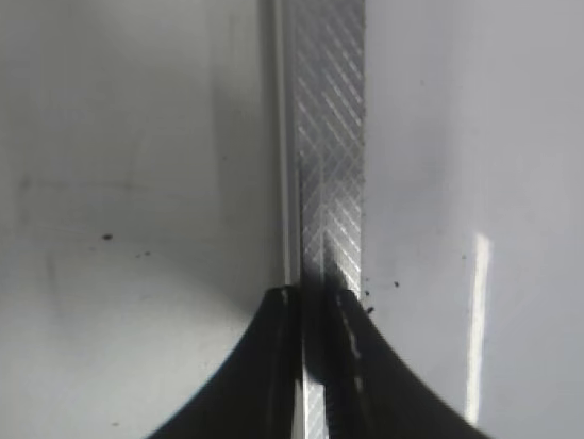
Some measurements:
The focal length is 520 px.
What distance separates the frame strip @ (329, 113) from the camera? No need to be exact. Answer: 10 centimetres
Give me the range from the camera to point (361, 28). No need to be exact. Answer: 10 centimetres
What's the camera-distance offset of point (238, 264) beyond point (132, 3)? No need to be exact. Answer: 2 centimetres
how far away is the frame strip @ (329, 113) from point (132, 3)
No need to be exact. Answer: 4 centimetres
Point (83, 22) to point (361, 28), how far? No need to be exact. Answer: 5 centimetres
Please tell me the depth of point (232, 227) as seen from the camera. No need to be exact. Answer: 11 centimetres
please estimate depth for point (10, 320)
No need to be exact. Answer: 11 centimetres
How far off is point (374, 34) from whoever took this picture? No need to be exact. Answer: 11 centimetres
